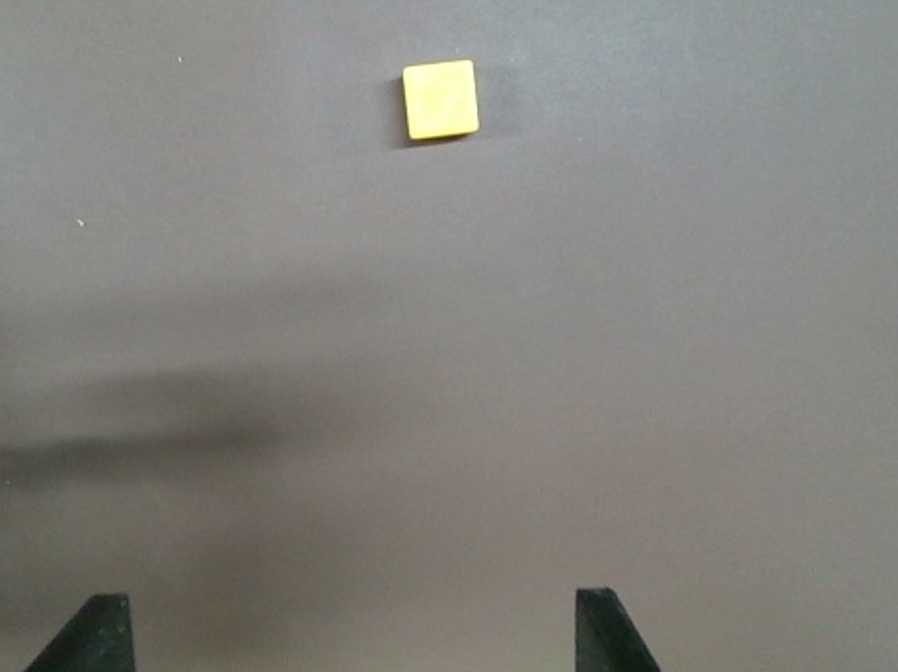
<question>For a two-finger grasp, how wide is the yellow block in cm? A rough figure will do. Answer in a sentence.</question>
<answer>The physical width of the yellow block comes out to 5 cm.</answer>
